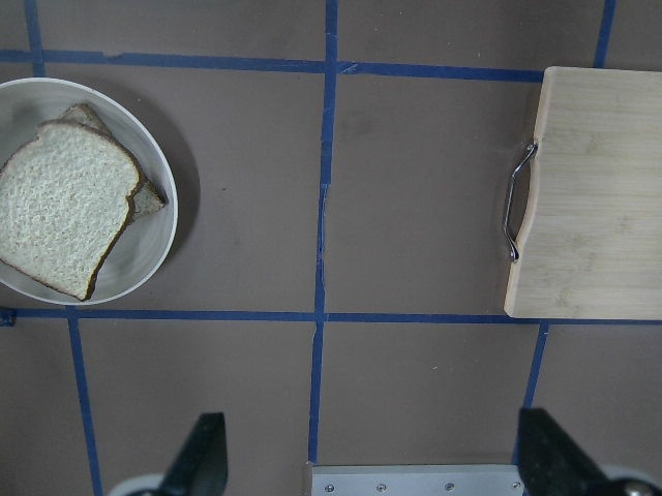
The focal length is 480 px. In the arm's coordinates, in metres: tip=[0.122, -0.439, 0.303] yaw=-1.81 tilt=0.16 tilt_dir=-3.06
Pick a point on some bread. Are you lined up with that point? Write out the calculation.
Bread: at (69, 183)
Where the gripper would land: (329, 224)
Error right in the image ≈ -0.214 m
Error up in the image ≈ 0.051 m
Image right, in the arm's axes = (cos(yaw), sin(yaw)) = (cos(-1.81), sin(-1.81)) = (-0.237, -0.972)
Image up, in the arm's axes = (-sin(yaw), cos(yaw)) = (0.972, -0.237)
Move = error right * image right + error up * image up = -0.214 * (-0.237, -0.972) + 0.051 * (0.972, -0.237) = (0.100, 0.196) m
New position = tip + move = (0.122, -0.439) + (0.100, 0.196) = (0.222, -0.243) m
Length of the move = sqrt(0.100^2 + 0.196^2) = 0.220 m
Lined up (within 0.02 m)? 0.220 >= 0.02, so no
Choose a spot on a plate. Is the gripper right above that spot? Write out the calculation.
Plate: at (33, 100)
Where the gripper would land: (329, 224)
Error right in the image ≈ -0.246 m
Error up in the image ≈ 0.117 m
Image right, in the arm's axes = (cos(yaw), sin(yaw)) = (cos(-1.81), sin(-1.81)) = (-0.237, -0.972)
Image up, in the arm's axes = (-sin(yaw), cos(yaw)) = (0.972, -0.237)
Move = error right * image right + error up * image up = -0.246 * (-0.237, -0.972) + 0.117 * (0.972, -0.237) = (0.172, 0.211) m
New position = tip + move = (0.122, -0.439) + (0.172, 0.211) = (0.294, -0.228) m
Length of the move = sqrt(0.172^2 + 0.211^2) = 0.272 m
Lined up (within 0.02 m)? 0.272 >= 0.02, so no
